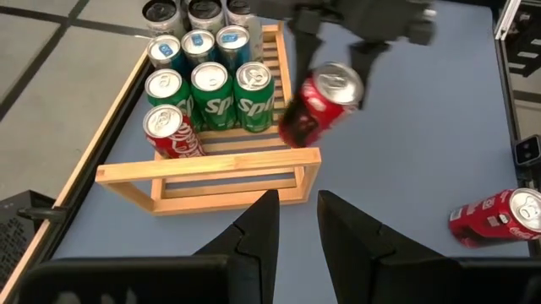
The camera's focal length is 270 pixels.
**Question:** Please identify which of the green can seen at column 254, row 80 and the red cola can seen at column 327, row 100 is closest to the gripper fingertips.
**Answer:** The red cola can.

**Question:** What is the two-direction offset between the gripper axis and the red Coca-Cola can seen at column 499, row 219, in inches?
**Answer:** Right 10.9 inches and down 5.6 inches.

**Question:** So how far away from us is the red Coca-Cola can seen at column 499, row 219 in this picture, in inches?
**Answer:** About 13.6 inches.

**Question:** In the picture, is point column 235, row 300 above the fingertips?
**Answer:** No.

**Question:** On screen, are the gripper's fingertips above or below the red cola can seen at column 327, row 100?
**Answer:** Below.

